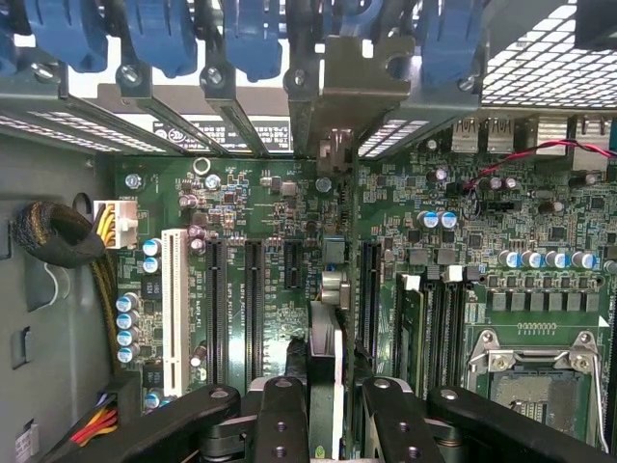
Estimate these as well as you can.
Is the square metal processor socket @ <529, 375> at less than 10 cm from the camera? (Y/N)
N
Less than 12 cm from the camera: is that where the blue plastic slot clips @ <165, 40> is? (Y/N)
Y
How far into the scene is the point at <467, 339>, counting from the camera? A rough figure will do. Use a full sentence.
The estimated depth of the point at <467, 339> from the camera is 21 cm.
